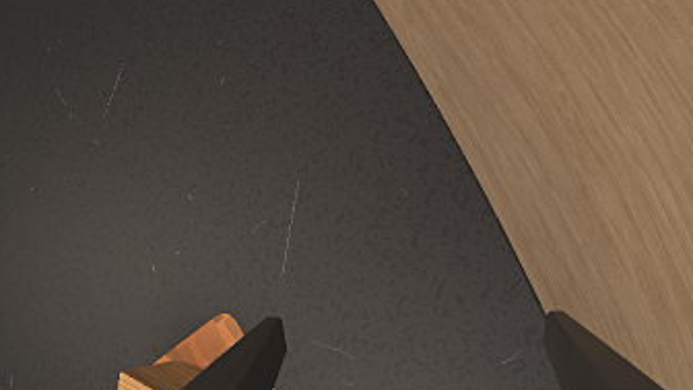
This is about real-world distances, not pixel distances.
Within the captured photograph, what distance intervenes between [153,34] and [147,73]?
3.8cm

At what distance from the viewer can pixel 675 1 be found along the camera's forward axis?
1002 mm

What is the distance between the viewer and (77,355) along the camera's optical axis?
1.013 ft

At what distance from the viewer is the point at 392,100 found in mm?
274

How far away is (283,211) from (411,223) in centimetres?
7.9

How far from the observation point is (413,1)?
3.955ft

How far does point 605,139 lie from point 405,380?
3.262 ft

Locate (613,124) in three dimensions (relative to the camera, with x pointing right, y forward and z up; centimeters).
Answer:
(65.6, 98.9, 19.7)

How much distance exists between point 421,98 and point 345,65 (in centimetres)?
5.6

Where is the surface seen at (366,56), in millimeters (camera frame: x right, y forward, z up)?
(11, 285, 90)

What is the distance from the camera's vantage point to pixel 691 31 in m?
0.972

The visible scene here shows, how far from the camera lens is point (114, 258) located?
12.27 inches

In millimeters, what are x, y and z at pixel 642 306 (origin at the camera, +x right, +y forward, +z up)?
(696, 883, -247)

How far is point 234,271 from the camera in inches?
11.03

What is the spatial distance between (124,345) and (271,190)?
0.528 ft

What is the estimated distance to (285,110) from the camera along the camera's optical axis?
0.960 feet

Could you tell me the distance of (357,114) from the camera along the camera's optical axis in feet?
0.912
